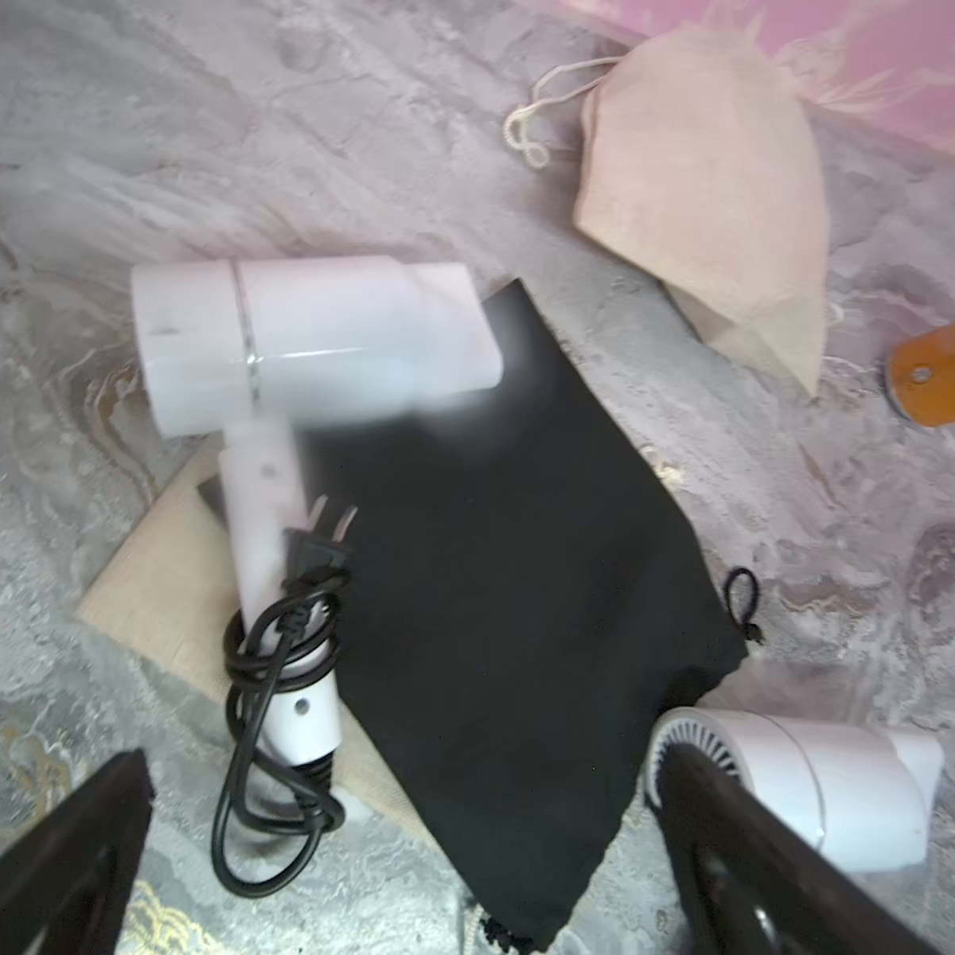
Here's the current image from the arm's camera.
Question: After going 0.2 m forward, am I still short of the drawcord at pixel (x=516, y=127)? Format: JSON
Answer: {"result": true}

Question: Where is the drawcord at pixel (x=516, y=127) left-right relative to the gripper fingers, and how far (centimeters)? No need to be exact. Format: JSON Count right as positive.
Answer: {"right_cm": 7}

